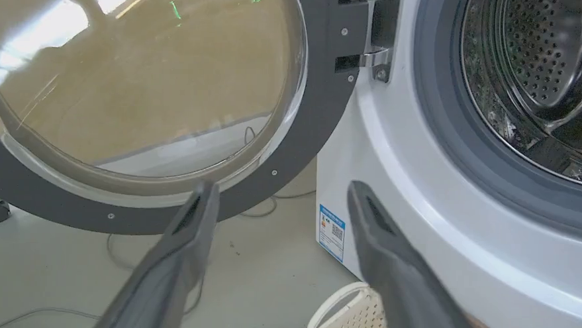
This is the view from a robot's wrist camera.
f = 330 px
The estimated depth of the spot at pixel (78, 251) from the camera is 72.0 cm.
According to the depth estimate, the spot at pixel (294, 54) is 34.2 cm from the camera.
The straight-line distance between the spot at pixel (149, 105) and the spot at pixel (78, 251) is 58.7 cm.
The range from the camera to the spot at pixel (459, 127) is 38.7 cm.
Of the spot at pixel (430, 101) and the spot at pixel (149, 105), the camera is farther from the spot at pixel (430, 101).
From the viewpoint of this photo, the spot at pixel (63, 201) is 34.3 cm away.
